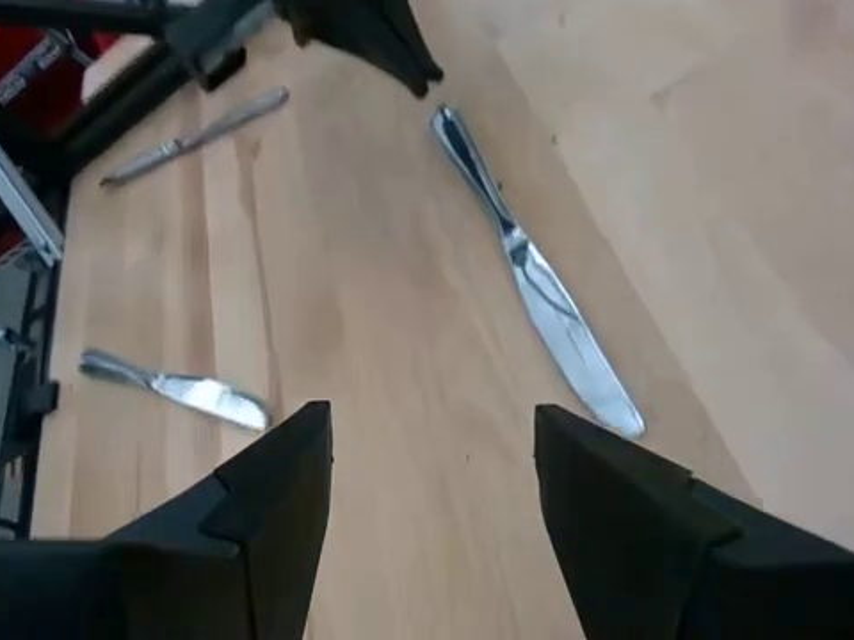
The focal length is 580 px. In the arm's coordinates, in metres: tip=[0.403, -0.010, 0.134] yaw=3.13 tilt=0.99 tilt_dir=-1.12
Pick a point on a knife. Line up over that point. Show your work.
Knife: pixel (554, 313)
Going straight down, the gripper lands at: (618, 520)
Gap right in the image ≈ -0.011 m
Gap up in the image ≈ 0.086 m
Image right, in the arm's axes = (cos(yaw), sin(yaw)) = (cos(3.13), sin(3.13)) = (-1.000, 0.012)
Image up, in the arm's axes = (-sin(yaw), cos(yaw)) = (-0.012, -1.000)
Move = gap right * image right + gap up * image up = -0.011 * (-1.000, 0.012) + 0.086 * (-0.012, -1.000) = (0.010, -0.086) m
New position = tip + move = (0.403, -0.010) + (0.010, -0.086) = (0.413, -0.096) m
Distance to move = sqrt(0.010^2 + (-0.086)^2) = 0.087 m
Lined up before the move (within 0.02 m)? 0.087 >= 0.02, so no
